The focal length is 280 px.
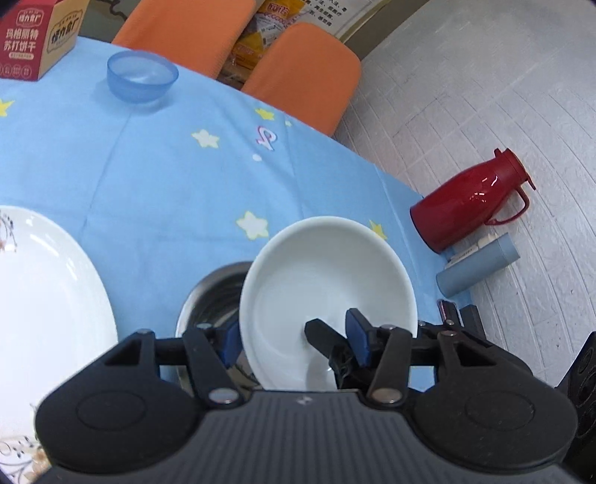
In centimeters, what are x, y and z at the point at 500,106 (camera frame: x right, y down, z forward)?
(54.6, -40.2, 57.0)

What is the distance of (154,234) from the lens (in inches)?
8.30

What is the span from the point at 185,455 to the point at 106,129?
1.019 ft

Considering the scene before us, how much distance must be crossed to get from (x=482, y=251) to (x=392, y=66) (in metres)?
0.924

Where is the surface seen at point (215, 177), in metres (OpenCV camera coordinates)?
(-0.102, -0.078, 0.290)

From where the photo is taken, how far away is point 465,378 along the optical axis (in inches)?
2.37

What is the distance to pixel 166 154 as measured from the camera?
0.259 metres

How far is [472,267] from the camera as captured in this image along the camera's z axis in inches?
18.48

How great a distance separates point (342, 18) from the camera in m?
0.955

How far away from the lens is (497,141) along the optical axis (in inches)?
22.62

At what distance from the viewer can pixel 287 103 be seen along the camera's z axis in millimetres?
840

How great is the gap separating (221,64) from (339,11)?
72.5 cm

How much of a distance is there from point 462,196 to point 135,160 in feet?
1.928

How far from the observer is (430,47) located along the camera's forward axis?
2.633 feet

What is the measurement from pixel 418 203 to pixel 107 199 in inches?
24.03

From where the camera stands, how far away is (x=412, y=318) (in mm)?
152

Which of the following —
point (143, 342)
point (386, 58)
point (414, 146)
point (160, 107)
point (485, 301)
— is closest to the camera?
point (143, 342)

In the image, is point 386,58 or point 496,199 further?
point 386,58

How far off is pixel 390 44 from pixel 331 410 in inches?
55.52

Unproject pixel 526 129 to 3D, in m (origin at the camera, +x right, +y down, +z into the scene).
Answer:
(0.568, -0.309, 0.504)

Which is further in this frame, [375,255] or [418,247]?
[418,247]

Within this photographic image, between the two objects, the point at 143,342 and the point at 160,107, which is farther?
the point at 160,107

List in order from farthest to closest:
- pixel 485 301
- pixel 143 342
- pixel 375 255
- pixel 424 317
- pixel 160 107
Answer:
1. pixel 485 301
2. pixel 424 317
3. pixel 160 107
4. pixel 375 255
5. pixel 143 342
